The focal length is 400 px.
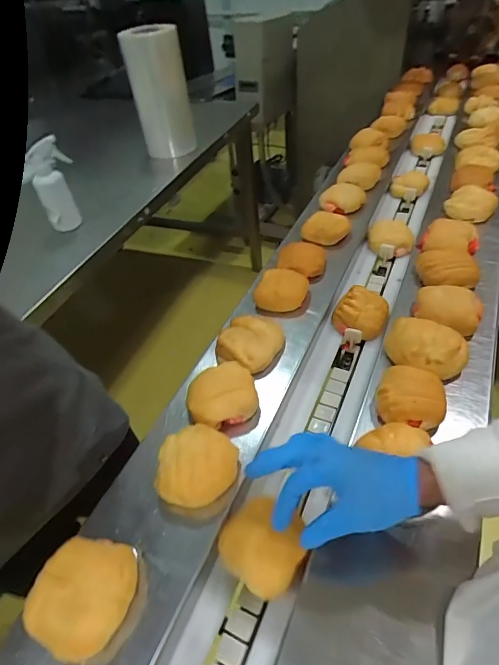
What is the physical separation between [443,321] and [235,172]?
177.2 centimetres

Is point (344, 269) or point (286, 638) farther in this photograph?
point (344, 269)

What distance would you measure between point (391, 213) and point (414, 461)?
0.825 m

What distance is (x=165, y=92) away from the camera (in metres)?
1.219

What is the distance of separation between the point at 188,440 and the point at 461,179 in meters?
0.925

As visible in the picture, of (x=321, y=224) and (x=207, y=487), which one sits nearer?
(x=207, y=487)

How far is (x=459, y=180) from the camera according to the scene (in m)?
0.987

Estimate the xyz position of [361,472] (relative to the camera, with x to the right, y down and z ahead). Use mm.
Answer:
(102, 128, 370)

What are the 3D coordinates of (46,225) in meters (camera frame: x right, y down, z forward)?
(-0.538, -0.285, 1.068)

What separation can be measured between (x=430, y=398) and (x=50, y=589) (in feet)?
1.508

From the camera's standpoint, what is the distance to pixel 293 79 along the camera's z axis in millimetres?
2122

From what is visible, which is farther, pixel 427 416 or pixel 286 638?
pixel 427 416

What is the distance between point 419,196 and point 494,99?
519mm

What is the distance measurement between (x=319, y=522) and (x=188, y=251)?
7.599ft

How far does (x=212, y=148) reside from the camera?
1.631 meters

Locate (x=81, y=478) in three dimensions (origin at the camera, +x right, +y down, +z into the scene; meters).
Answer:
(-0.248, 0.214, 0.593)

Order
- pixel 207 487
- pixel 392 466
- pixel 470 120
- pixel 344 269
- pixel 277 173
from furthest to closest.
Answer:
1. pixel 277 173
2. pixel 470 120
3. pixel 344 269
4. pixel 207 487
5. pixel 392 466

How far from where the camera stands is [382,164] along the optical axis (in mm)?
1024

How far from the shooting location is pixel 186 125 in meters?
1.306

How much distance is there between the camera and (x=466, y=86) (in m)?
1.460

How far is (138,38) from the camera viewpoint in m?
1.079

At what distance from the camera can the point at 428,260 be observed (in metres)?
0.696

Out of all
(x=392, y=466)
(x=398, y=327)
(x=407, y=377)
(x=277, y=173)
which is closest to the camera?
(x=392, y=466)
